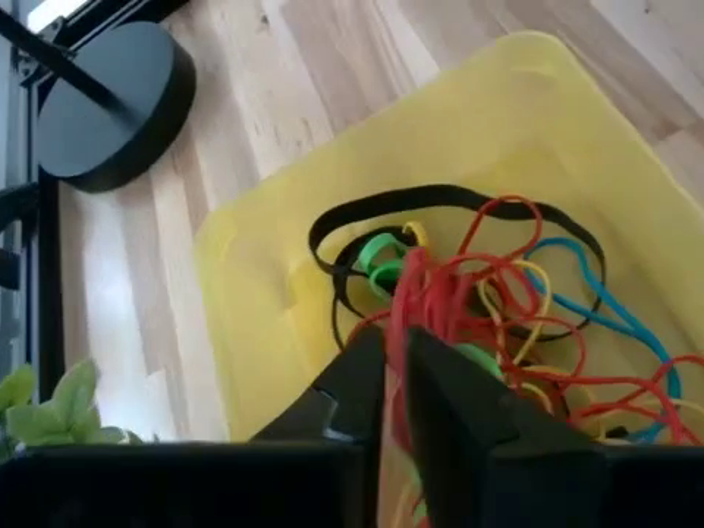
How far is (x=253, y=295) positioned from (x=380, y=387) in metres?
0.179

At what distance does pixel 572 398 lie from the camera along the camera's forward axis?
18.8 centimetres

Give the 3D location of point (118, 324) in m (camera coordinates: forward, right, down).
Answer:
(0.326, -0.160, 0.042)

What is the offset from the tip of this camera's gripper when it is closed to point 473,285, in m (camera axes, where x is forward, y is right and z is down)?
(0.098, 0.041, -0.011)

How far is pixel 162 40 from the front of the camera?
14.97 inches

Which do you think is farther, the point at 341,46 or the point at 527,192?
the point at 341,46

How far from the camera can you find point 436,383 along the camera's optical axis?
0.248 ft

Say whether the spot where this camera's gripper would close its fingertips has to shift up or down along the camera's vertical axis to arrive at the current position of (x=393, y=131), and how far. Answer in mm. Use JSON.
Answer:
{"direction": "up", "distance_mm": 81}

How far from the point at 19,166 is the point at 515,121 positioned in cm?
41.1

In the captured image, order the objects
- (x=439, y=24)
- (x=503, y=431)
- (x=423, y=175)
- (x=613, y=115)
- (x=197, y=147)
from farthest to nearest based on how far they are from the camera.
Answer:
(x=197, y=147) → (x=439, y=24) → (x=423, y=175) → (x=613, y=115) → (x=503, y=431)

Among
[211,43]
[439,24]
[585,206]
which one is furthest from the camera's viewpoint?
[211,43]

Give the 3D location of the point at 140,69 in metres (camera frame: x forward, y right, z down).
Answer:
(0.377, -0.168, -0.154)

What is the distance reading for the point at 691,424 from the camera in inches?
6.95

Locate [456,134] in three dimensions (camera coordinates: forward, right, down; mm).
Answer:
(228, 50, -62)

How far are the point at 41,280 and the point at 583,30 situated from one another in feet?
1.299

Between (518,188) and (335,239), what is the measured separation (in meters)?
0.098

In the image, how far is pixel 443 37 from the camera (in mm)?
296

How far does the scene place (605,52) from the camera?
24.8 centimetres

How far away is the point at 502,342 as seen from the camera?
0.634 feet

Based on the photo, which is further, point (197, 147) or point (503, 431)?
point (197, 147)

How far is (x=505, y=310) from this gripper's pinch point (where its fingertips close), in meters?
0.106

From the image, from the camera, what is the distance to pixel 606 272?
0.686 ft

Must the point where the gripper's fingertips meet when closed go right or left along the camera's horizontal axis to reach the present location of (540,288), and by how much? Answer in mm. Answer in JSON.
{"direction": "right", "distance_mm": 71}

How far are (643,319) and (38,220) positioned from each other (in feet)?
1.366

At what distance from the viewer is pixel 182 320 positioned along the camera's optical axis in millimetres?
304
